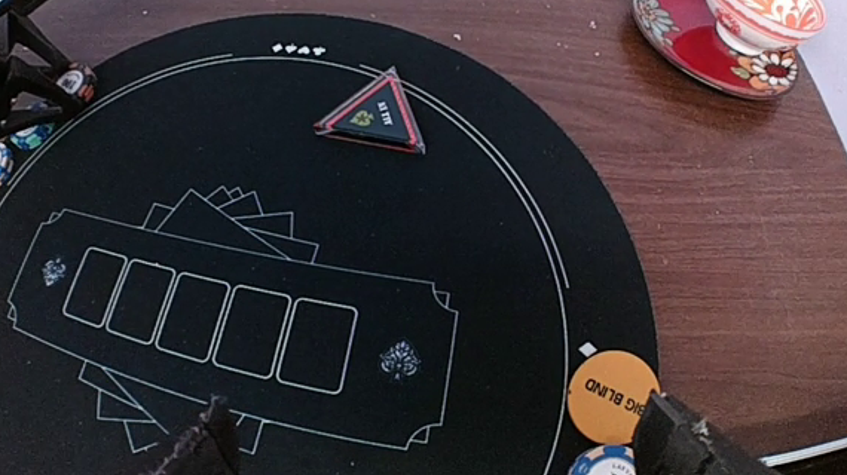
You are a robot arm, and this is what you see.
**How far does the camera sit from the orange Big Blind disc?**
0.219 m

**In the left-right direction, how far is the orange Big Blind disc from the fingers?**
0.084 m to the right

